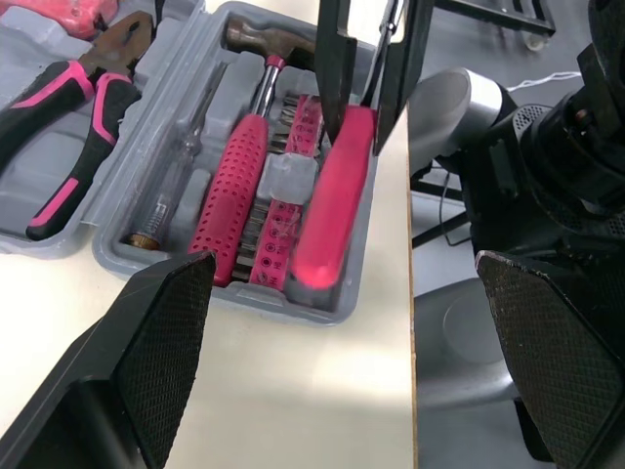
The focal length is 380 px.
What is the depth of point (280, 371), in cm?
16.9
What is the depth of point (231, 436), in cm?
15.3
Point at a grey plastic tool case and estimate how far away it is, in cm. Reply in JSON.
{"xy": [186, 54], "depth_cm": 22.4}
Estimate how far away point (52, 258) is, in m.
0.166
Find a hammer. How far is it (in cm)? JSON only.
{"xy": [230, 194], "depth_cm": 18.9}
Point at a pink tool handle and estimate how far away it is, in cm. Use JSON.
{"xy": [328, 222], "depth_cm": 15.4}
